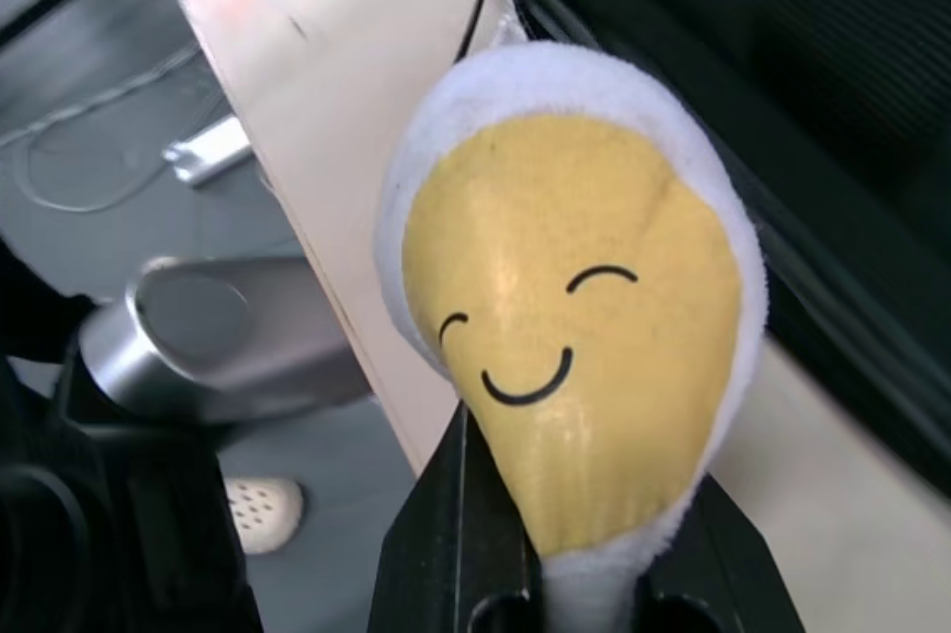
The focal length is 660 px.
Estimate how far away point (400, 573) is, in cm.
6.0
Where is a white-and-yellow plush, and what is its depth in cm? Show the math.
Pixel: (568, 257)
Opposite edges: (478, 420), (765, 315)
Size in pixels = √((765 − 478)² + (420 − 315)²) = 306 px
Actual size ≈ 3.1 cm
Depth = focal length × actual size / size in pixels = 660 × 3.1 / 306 = 6.7 cm
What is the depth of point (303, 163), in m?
0.21
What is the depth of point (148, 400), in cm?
31.3
